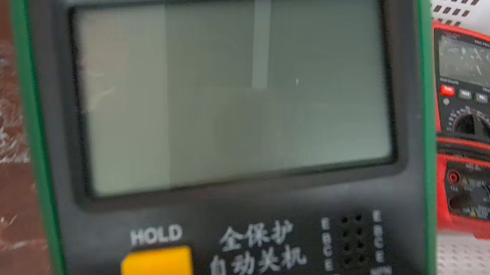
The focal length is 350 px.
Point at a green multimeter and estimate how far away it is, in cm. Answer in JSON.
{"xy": [224, 36], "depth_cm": 6.4}
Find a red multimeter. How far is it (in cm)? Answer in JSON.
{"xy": [483, 194], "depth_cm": 26.8}
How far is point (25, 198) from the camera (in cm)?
26.3
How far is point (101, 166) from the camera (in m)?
0.062
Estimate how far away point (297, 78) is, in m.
0.065
